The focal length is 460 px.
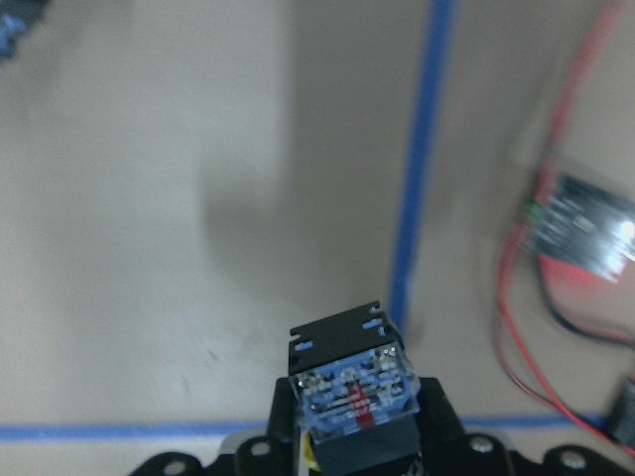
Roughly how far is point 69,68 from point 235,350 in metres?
0.138

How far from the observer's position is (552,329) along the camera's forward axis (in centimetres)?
23.5

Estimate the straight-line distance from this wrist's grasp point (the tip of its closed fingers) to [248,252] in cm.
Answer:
8.2

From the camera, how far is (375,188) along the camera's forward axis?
20.3 centimetres

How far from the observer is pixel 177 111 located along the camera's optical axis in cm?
18.4

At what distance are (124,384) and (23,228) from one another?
0.085 metres

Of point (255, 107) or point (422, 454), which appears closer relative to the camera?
point (422, 454)

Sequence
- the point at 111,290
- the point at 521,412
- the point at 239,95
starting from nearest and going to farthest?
the point at 239,95 < the point at 111,290 < the point at 521,412

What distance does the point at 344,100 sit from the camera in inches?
7.46

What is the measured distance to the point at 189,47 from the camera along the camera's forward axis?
177mm

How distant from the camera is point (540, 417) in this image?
9.96 inches

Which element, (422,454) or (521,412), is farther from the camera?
(521,412)

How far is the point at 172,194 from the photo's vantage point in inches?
7.65

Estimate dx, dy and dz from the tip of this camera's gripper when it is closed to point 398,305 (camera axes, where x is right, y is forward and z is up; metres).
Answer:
(0.025, 0.062, 0.026)

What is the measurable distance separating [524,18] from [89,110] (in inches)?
7.01

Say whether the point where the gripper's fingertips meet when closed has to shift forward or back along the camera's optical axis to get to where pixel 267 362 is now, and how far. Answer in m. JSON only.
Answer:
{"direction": "forward", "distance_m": 0.064}

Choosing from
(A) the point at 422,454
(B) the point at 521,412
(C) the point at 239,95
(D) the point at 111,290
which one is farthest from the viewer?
(B) the point at 521,412

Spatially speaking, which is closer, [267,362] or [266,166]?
[266,166]

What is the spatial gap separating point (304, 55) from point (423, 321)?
0.441 feet

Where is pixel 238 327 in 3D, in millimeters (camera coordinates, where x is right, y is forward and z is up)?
(-38, 217, -41)

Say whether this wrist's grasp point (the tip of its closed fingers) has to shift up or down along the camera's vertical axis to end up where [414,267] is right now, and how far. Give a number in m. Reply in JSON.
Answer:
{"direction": "up", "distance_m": 0.045}

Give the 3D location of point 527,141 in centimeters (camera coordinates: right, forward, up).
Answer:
(9.1, 20.2, 4.3)

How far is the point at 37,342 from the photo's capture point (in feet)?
0.687

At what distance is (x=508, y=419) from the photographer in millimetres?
251

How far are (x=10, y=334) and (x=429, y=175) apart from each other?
0.659ft

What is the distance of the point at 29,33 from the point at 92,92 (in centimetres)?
2.9

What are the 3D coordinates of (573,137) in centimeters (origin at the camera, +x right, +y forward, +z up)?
(11.3, 20.4, 4.6)
